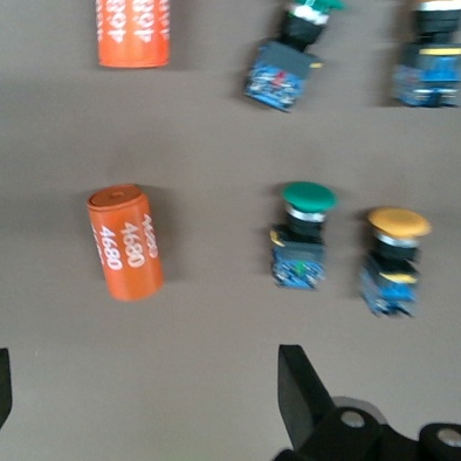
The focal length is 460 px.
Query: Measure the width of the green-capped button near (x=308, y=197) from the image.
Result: 1.5 inches
